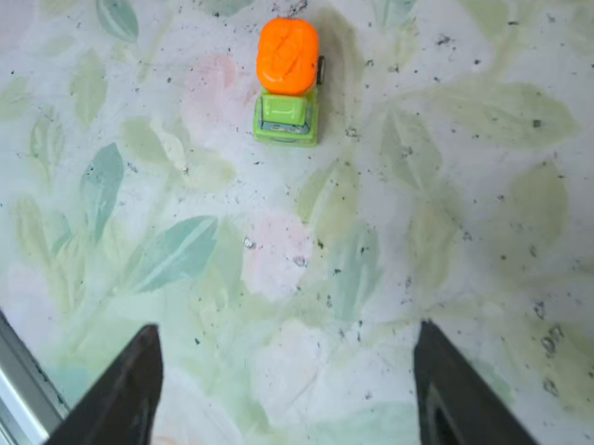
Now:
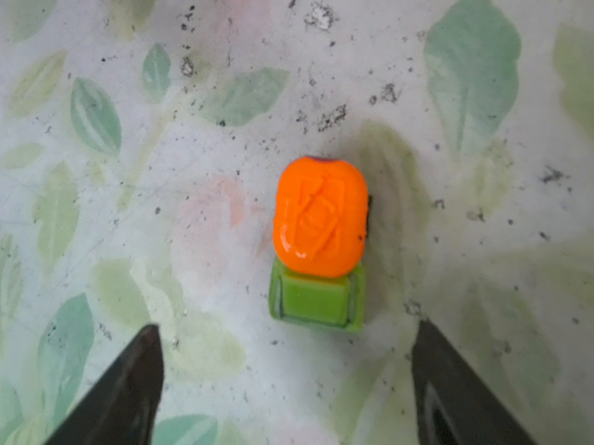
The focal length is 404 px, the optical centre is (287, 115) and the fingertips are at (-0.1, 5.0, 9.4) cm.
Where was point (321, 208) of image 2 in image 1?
[287, 46]
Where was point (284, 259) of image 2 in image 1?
[263, 85]
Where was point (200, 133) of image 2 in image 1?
[200, 22]
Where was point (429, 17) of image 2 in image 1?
out of view
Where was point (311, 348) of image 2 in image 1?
[282, 164]
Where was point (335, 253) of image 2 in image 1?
[297, 75]
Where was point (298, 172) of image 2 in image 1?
[273, 26]
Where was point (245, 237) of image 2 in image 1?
[235, 94]
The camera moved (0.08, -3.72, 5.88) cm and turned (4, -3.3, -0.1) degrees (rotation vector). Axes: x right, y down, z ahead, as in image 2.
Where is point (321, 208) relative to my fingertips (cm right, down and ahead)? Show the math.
Same point in image 1: (287, 46)
Lens distortion: small, but non-square pixels can throw off triangulation
Depth ≈ 10.6 cm
Right of the camera = (x - centre x) · depth / focal length = (321 - 287) · 10.6 / 404 = 0.9 cm
Down from the camera = (y - centre y) · depth / focal length = (208 - 115) · 10.6 / 404 = 2.4 cm
From the fingertips = (right, down, depth) - fingertips = (0.9, 2.4, 10.6) - (-0.1, 5.0, 9.4) = (1.0, -2.6, 1.2) cm
Would closing now pinch that exact spot? no
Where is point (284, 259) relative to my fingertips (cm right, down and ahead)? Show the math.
Same point in image 1: (263, 85)
Lens distortion: small, but non-square pixels can throw off triangulation
Depth ≈ 10.7 cm
Right of the camera ≈ -0.1 cm
Down from the camera ≈ 3.6 cm
From the fingertips = (right, down, depth) - fingertips = (-0.1, 3.6, 10.7) - (-0.1, 5.0, 9.4) = (0.0, -1.4, 1.3) cm
Would closing now pinch that exact spot? no
